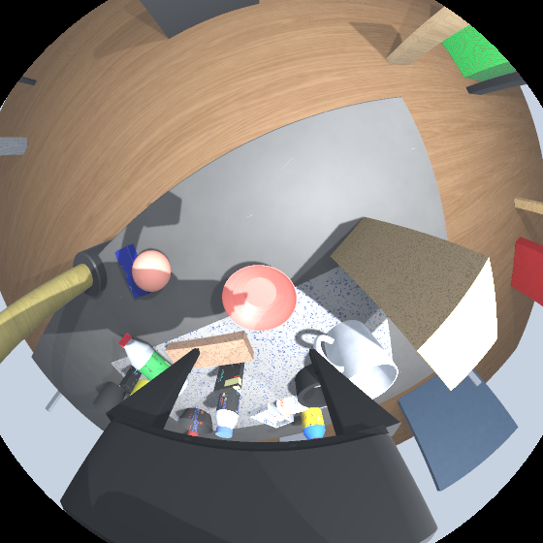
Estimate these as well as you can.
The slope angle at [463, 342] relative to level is 0 deg.
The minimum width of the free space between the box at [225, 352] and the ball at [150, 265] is 11.3 cm.
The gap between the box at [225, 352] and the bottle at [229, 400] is 7.7 cm.
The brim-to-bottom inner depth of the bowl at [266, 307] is 2.4 cm.
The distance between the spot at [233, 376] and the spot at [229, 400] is 7.7 cm.
